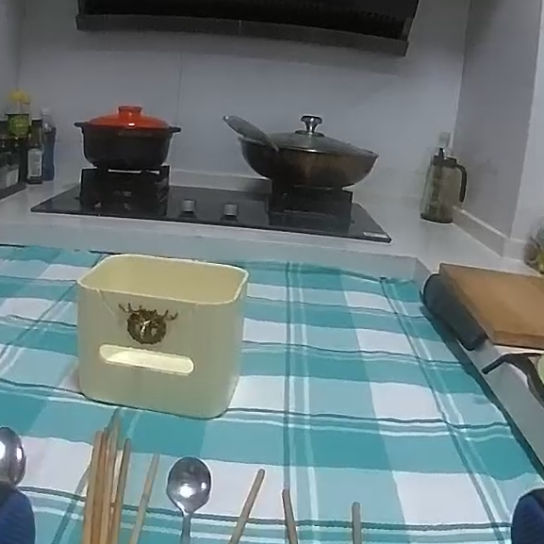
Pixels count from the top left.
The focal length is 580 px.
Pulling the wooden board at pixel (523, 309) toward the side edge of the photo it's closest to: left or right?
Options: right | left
right
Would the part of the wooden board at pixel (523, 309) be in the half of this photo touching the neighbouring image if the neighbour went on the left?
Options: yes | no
no
